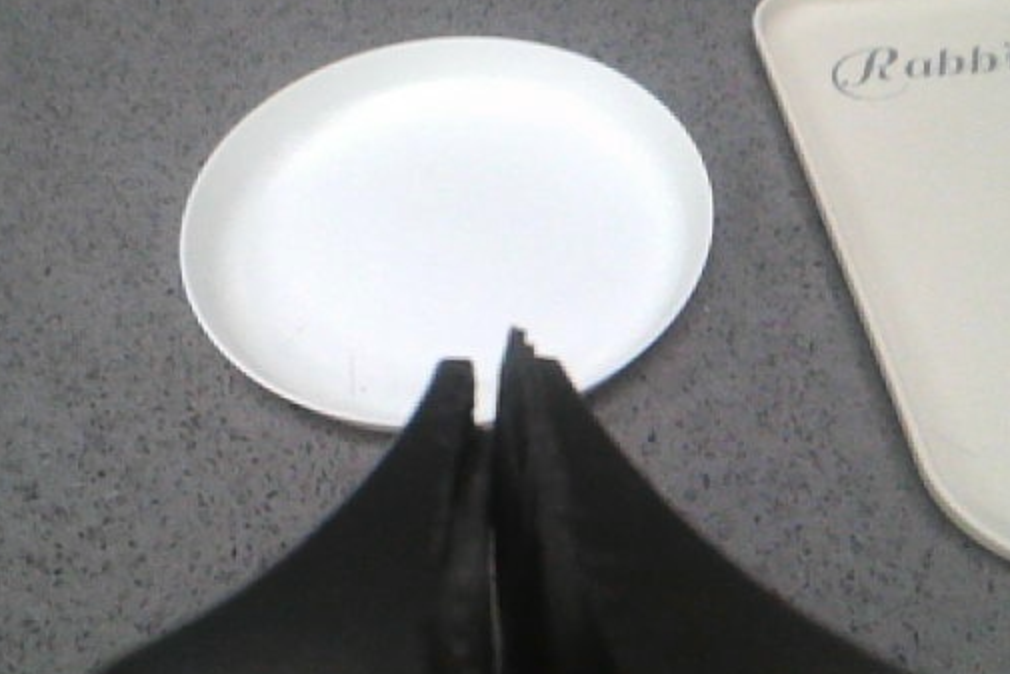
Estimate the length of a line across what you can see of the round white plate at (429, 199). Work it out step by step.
Physical size ≈ 18.2 cm
Edge pixels: (180, 252), (710, 208)
Size in the image = sqrt((710 - 180)^2 + (252 - 208)^2) = 532 px
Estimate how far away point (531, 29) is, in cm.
44.9
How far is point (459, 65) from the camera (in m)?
0.41
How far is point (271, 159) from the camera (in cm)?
38.2
